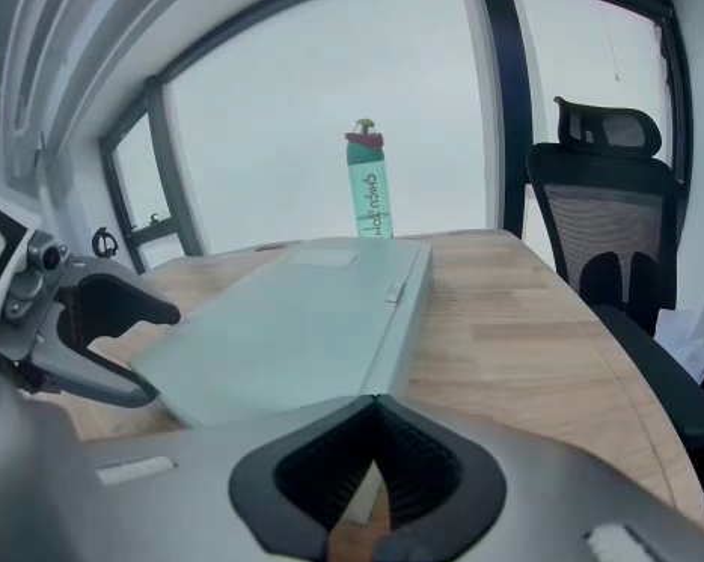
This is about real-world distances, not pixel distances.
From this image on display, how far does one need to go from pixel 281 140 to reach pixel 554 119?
3.549ft

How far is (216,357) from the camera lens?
16.1 centimetres

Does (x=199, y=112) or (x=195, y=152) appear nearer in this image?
(x=199, y=112)

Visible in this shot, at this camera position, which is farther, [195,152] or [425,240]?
[195,152]

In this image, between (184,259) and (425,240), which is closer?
(425,240)

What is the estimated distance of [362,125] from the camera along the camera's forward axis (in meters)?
0.383

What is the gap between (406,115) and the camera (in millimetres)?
712

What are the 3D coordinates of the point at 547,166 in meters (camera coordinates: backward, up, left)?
(-0.397, 0.281, -0.464)

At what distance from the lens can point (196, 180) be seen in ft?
3.734

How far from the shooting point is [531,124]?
1.729 feet

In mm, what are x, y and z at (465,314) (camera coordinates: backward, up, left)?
(-256, -41, -138)

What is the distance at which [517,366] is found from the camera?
0.170m

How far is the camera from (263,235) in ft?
3.771

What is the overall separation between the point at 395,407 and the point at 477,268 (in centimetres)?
33.4

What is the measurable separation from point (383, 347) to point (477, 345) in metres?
0.124

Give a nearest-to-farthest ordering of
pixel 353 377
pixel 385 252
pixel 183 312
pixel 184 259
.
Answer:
pixel 353 377 → pixel 385 252 → pixel 183 312 → pixel 184 259

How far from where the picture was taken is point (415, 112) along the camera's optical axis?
2.289 feet

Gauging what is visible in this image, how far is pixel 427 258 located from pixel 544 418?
0.202 metres

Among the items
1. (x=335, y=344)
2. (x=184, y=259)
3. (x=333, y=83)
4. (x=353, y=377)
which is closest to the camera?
(x=353, y=377)

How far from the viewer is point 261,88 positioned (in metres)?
0.807

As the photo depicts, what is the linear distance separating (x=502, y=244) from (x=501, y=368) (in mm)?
351

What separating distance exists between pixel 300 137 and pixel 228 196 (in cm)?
52.9

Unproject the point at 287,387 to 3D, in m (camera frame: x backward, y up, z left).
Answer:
(-0.135, -0.068, 0.042)
